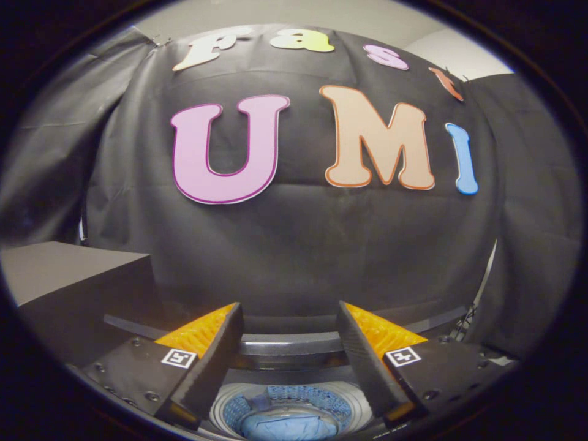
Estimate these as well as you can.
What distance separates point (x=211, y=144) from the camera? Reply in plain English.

Looks like 15.2 in.

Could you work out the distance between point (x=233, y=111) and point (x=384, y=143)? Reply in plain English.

approx 14.2 in

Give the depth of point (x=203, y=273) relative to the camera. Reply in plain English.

I'd estimate 15.6 in.

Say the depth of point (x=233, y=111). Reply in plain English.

It's about 15.0 in away.

